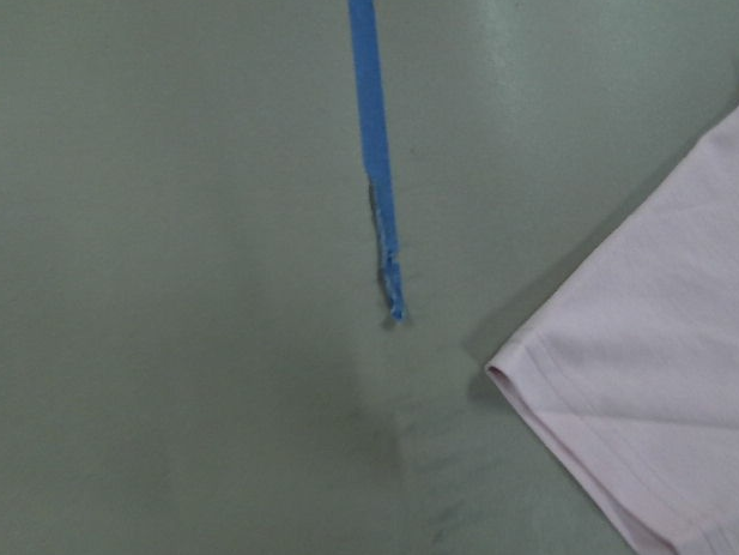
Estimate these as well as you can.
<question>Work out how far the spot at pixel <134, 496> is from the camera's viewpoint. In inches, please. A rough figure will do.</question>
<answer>7 in</answer>
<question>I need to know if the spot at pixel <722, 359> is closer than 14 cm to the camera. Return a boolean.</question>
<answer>False</answer>
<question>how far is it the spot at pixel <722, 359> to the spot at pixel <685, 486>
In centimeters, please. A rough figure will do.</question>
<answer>5 cm</answer>
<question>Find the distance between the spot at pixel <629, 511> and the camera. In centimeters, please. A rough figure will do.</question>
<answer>20 cm</answer>
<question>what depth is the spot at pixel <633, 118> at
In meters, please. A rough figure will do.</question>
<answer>0.23 m</answer>
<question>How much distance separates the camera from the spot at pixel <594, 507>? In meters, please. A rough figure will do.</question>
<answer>0.20 m</answer>
